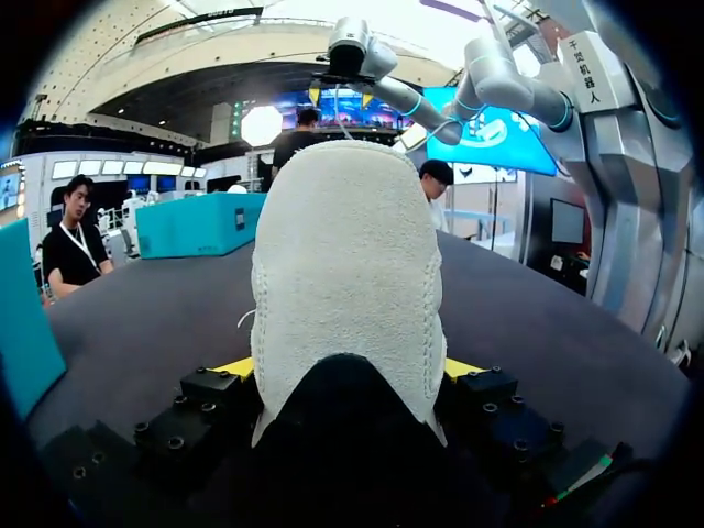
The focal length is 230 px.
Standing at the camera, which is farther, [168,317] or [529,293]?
[529,293]

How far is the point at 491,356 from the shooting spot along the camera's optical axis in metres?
0.149

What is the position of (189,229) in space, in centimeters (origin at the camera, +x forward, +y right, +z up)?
(43.3, -36.5, 9.1)

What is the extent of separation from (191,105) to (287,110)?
2.532m

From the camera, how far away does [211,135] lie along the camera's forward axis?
4499 mm

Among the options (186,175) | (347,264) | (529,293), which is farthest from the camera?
(186,175)

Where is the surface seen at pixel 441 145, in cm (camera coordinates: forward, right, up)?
(145.3, 67.6, 91.5)

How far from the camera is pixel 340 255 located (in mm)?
61

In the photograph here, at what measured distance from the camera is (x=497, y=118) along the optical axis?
3.832 feet

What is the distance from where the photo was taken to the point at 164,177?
163.17 inches

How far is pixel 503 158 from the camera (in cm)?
124.6

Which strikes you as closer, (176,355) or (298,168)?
(298,168)

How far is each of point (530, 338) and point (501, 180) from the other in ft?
11.659

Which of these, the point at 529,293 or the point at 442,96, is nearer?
the point at 529,293

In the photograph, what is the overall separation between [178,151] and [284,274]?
7028 mm

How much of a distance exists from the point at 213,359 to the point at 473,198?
4.284 meters

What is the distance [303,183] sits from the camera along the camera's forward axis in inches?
2.47

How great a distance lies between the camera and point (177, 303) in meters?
0.230

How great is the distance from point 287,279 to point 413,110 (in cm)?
78.5

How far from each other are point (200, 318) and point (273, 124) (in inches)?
208.82

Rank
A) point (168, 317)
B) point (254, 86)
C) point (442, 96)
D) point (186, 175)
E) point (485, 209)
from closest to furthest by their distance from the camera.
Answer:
point (168, 317)
point (442, 96)
point (485, 209)
point (254, 86)
point (186, 175)

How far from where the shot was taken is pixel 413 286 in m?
0.064

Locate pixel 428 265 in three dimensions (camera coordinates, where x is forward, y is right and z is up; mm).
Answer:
(66, 23, 1)
